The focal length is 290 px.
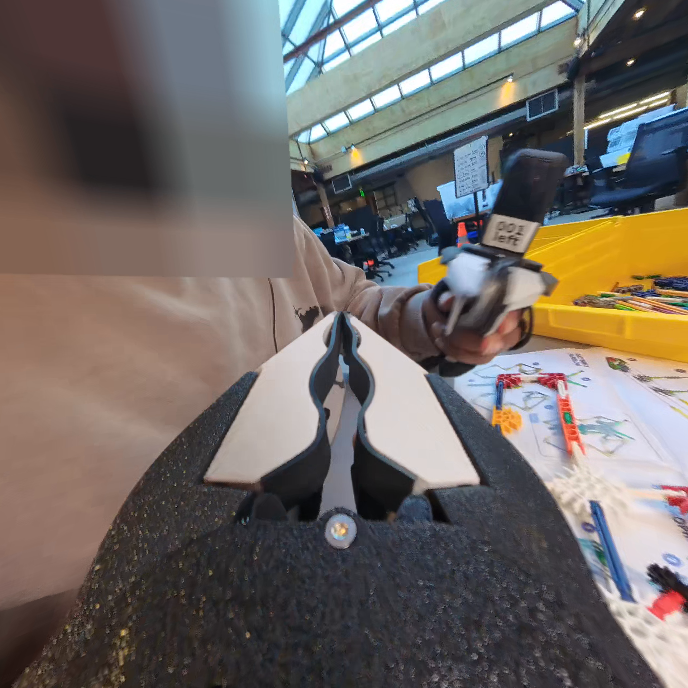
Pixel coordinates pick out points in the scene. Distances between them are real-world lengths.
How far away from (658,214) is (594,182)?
407.0 cm

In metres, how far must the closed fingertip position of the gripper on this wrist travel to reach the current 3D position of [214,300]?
0.17

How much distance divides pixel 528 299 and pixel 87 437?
11.49 inches

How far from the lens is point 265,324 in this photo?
319 mm

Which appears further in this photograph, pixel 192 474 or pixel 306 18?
pixel 306 18

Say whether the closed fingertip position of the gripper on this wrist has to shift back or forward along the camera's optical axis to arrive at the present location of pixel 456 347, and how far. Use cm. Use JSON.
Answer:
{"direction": "forward", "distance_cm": 12.2}

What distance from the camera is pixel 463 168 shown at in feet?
6.87

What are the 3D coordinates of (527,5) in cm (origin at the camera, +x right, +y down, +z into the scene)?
(223.7, -412.8, 351.6)

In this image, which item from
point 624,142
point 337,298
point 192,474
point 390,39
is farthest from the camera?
point 390,39

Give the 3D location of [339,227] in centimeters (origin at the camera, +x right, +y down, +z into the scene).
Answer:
(-7.1, -199.0, 494.0)

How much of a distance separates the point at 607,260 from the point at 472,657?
2.064 feet

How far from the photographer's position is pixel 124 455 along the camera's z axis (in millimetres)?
190

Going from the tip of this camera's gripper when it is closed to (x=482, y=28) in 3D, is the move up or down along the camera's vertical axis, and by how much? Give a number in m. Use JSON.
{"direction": "up", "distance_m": 4.076}

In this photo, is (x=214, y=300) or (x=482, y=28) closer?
(x=214, y=300)

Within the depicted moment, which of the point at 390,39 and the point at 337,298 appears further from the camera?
the point at 390,39

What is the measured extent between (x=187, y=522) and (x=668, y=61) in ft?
27.46

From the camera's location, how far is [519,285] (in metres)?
0.18

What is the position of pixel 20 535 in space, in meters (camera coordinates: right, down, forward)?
(-0.176, 0.104, 0.157)

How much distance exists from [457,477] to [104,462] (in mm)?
217

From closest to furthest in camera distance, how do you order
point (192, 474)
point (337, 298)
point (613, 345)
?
point (192, 474) < point (613, 345) < point (337, 298)

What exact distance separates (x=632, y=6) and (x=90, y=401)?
749.4 centimetres

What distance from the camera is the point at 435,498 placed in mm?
61

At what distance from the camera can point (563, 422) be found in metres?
0.24

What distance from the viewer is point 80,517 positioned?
17.2 cm

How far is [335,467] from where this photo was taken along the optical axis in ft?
0.91

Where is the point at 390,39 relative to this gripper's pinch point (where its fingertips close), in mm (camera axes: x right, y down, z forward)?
(661, -4291, 3930)

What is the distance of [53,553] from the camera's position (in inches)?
6.50
